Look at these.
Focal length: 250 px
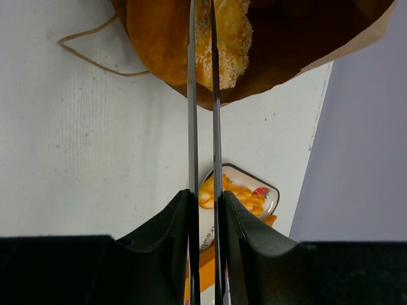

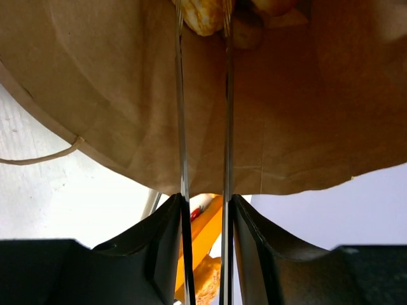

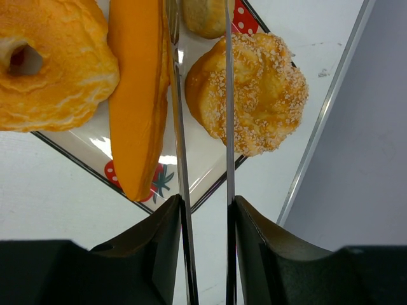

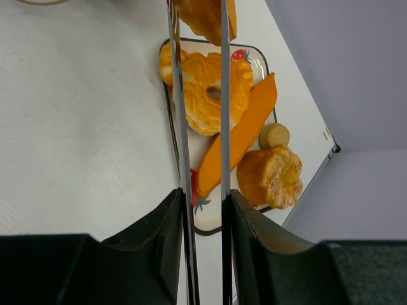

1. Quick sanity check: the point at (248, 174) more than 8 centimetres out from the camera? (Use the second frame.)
yep
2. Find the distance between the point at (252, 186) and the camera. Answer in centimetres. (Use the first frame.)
about 55 centimetres
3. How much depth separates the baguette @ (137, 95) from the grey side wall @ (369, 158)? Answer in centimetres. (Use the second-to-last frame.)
about 8 centimetres
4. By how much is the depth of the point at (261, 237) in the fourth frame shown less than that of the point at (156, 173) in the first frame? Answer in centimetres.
32 centimetres
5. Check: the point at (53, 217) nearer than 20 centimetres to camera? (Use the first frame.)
nope
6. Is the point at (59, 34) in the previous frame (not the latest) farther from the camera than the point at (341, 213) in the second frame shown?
nope
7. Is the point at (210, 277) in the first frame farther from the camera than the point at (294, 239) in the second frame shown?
yep
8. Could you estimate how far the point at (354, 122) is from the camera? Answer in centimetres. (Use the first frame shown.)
about 60 centimetres
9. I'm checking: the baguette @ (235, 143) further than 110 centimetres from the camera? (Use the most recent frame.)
nope
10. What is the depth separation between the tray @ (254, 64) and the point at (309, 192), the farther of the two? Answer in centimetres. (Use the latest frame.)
about 11 centimetres
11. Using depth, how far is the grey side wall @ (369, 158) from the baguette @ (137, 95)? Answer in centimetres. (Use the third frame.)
about 30 centimetres
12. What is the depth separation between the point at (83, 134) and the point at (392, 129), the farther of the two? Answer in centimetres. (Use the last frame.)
about 26 centimetres
